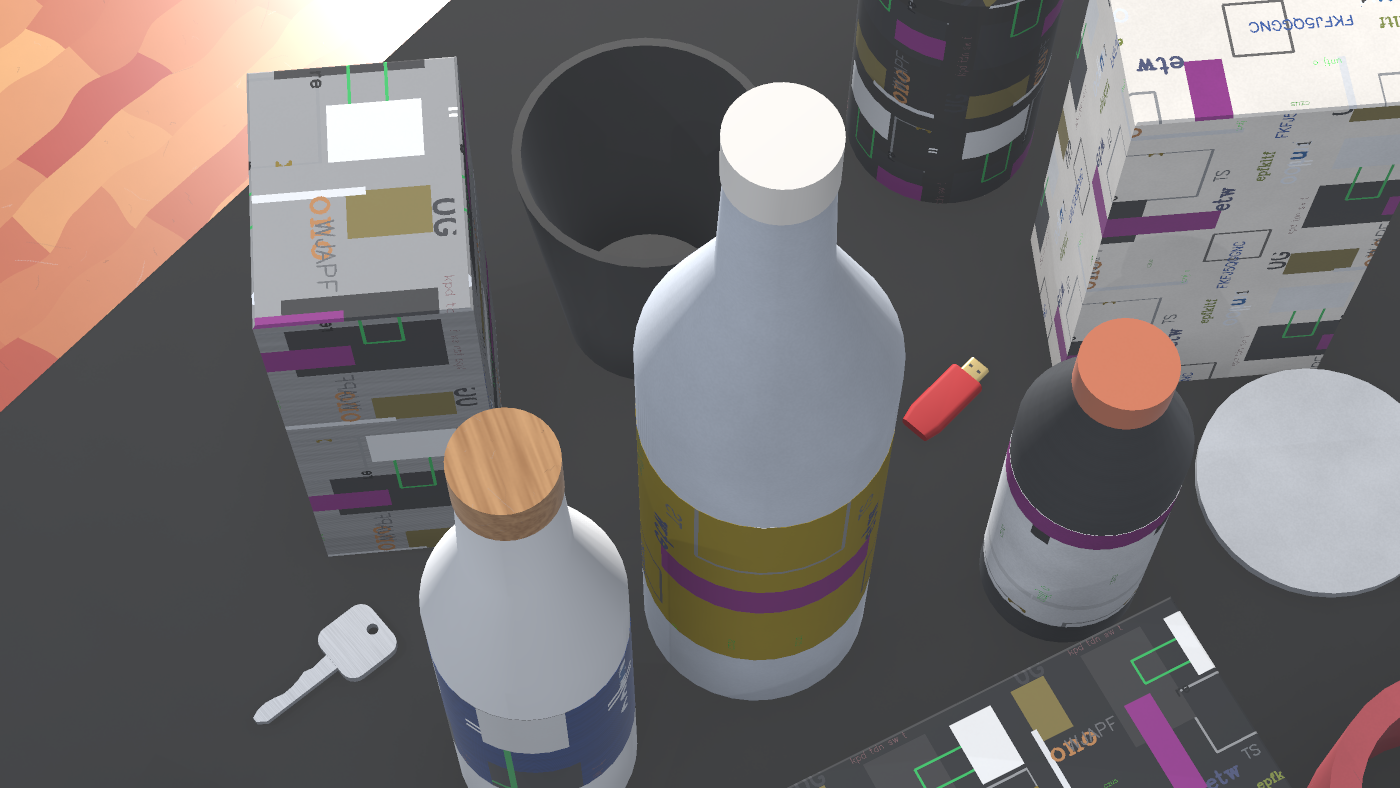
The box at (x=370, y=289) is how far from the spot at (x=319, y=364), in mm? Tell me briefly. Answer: 33 mm or so.
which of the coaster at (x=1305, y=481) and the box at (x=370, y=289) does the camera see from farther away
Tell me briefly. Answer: Farther: the coaster
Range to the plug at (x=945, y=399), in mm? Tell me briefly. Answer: It's 911 mm away.
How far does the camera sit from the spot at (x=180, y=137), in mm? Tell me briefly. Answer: Depth: 1740 mm.
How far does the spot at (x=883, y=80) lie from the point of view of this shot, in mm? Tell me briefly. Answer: The camera is 892 mm from the spot at (x=883, y=80).
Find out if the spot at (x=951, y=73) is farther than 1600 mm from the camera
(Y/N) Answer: N
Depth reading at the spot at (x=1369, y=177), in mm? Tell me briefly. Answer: The spot at (x=1369, y=177) sits about 798 mm away.
